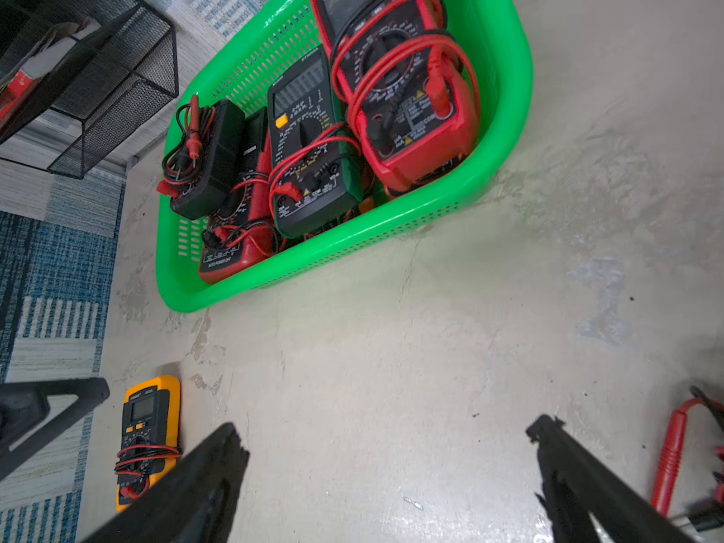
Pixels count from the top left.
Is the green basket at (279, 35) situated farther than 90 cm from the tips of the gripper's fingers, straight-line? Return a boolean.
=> false
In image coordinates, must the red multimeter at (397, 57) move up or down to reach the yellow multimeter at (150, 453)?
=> down
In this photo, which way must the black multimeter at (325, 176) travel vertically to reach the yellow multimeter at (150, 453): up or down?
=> down
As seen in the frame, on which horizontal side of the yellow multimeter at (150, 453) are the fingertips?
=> right
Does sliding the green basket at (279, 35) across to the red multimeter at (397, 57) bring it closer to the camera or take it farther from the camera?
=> closer
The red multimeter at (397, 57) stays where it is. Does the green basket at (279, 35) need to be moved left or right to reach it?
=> right
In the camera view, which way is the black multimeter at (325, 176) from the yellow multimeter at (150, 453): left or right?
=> right
